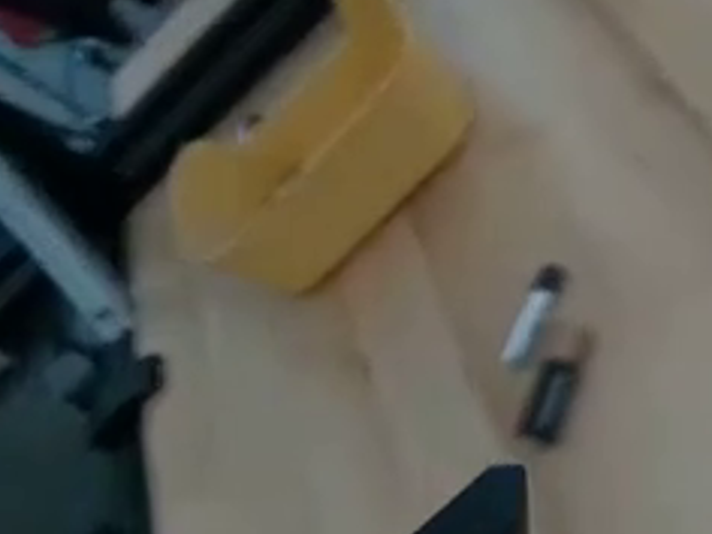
Q1. Between the point at (354,82) and the point at (209,43), how far is it, in mm?
A1. 200 mm

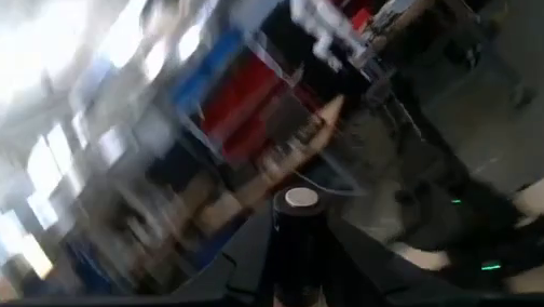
Q2. Between the point at (431,82) and the point at (460,189), how far is it, in mm?
A2. 3343 mm

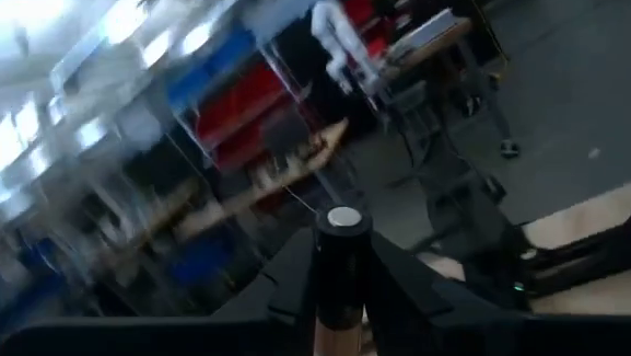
Q3. Between the point at (179,52) and the point at (552,123), how far is it, in mm?
A3. 3218 mm

